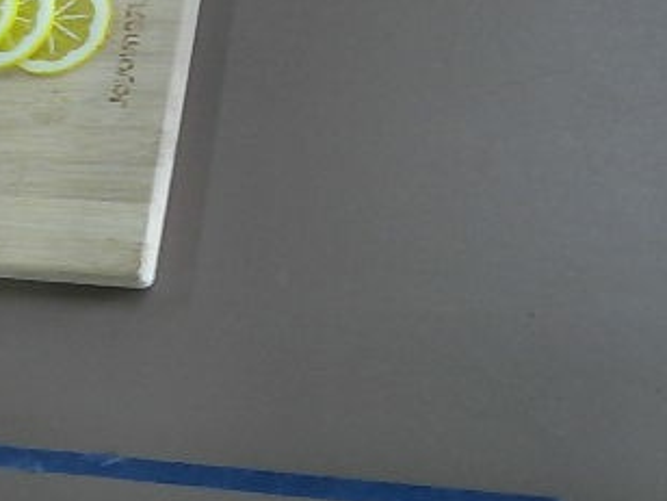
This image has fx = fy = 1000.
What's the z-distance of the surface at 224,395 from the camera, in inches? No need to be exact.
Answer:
Depth: 17 inches.
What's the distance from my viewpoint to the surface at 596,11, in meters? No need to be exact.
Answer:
Looks like 0.48 meters.
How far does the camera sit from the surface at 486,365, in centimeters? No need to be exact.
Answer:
43 centimeters or so.
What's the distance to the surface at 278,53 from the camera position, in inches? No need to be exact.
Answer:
That's 19 inches.
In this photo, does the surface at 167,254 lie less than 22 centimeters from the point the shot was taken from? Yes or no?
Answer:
No
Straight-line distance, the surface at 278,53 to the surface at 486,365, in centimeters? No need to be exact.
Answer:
Just about 18 centimeters.
